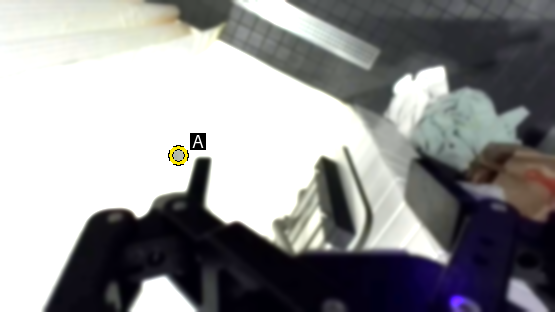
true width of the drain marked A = 0.12 m.
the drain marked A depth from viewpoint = 1.49 m.
